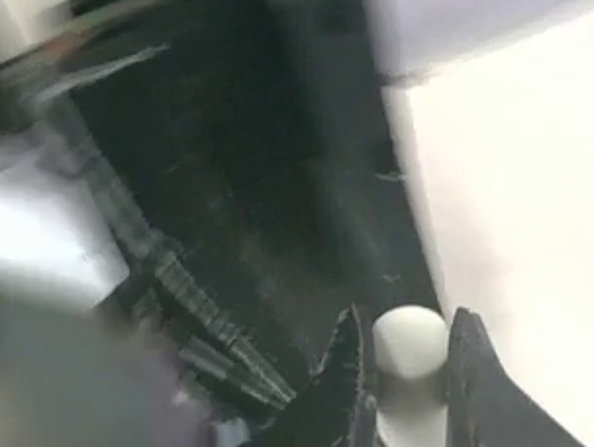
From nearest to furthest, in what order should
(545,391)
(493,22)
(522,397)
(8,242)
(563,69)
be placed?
(522,397) < (8,242) < (545,391) < (563,69) < (493,22)

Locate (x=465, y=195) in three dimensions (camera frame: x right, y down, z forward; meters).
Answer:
(0.128, -0.022, 0.570)

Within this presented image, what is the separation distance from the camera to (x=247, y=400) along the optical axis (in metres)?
0.170

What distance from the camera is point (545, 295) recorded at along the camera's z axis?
49.9 centimetres

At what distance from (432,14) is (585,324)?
1.130 ft

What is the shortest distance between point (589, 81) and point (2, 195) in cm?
52.0

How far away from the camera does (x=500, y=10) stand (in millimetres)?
657

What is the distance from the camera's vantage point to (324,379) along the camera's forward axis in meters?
0.107

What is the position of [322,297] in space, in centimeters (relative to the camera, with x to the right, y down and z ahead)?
(0.6, 1.7, 18.2)

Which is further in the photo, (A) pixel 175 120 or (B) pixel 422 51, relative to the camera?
(B) pixel 422 51

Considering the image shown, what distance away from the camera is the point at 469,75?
0.632 meters

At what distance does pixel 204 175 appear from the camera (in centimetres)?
18.0

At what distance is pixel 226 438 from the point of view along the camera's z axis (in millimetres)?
176

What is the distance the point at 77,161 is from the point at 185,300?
0.036m

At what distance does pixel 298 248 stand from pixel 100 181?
0.151ft

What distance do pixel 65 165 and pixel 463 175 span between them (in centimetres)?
45.8

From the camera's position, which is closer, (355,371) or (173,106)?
(355,371)

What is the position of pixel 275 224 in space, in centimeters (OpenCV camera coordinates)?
(-0.4, 0.0, 17.8)

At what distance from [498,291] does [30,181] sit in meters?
0.411

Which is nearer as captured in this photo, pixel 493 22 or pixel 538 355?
pixel 538 355

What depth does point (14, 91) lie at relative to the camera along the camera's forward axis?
15.5 centimetres

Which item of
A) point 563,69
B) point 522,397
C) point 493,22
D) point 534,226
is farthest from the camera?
point 493,22

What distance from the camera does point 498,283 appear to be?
20.40 inches
